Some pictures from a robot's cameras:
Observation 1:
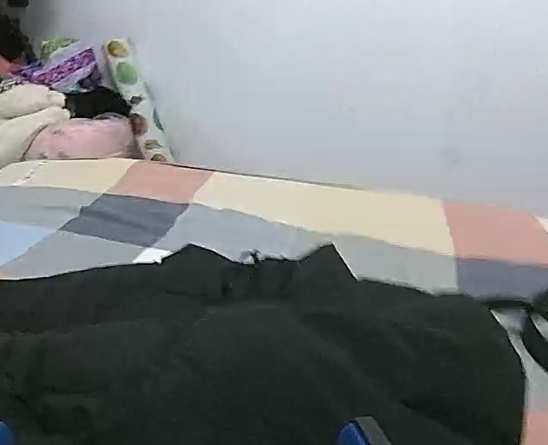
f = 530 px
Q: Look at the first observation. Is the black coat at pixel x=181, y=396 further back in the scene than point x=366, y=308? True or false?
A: False.
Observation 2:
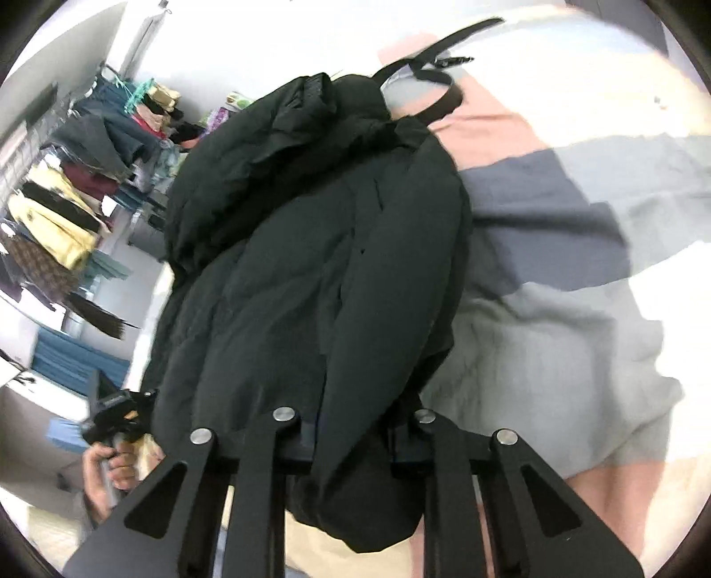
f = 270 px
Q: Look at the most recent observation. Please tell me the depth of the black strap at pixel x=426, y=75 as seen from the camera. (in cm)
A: 35.0 cm.
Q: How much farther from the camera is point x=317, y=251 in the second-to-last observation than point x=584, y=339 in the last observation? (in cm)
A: 52.0 cm.
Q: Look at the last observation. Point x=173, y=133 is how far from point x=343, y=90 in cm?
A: 220.1 cm.
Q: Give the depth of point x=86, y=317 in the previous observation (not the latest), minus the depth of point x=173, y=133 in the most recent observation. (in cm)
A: -109.2 cm.
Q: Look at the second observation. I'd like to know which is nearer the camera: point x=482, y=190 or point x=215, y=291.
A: Point x=482, y=190.
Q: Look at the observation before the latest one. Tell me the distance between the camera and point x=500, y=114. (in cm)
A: 165.9 cm.
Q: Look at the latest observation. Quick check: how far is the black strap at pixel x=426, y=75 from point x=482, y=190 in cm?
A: 32.9 cm.
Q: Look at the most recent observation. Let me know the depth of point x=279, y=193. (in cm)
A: 32.5 cm.
